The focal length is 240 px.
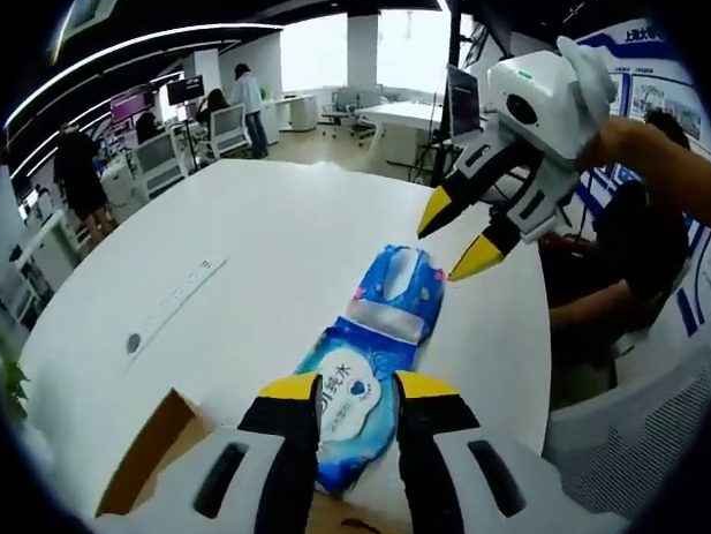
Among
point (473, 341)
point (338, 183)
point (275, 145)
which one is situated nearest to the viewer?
point (473, 341)

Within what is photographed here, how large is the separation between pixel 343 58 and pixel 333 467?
547.4 centimetres

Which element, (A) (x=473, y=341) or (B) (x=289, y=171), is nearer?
(A) (x=473, y=341)

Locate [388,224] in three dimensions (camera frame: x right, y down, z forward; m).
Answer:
(0.067, -0.086, 0.485)

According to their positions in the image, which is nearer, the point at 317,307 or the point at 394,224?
the point at 317,307

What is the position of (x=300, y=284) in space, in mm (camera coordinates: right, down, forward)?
(-85, 27, 370)

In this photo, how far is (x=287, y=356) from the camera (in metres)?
0.28

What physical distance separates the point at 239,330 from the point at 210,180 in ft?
2.18

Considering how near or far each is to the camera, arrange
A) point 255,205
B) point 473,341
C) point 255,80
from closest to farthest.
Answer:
point 473,341
point 255,205
point 255,80

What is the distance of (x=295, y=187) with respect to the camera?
24.29 inches

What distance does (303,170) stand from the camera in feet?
2.32

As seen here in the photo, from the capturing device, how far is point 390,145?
2493mm

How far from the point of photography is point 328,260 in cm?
40.9

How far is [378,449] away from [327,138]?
4.38 meters

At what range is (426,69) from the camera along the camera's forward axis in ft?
10.56

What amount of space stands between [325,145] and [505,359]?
386.4 centimetres

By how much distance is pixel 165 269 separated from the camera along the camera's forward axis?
39.3cm

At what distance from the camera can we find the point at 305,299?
0.35m

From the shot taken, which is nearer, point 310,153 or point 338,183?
point 338,183

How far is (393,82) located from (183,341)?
498.6 centimetres

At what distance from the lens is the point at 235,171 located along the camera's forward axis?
0.75m

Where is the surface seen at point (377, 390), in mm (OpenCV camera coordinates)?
(22, 124, 222)

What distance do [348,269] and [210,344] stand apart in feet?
0.80
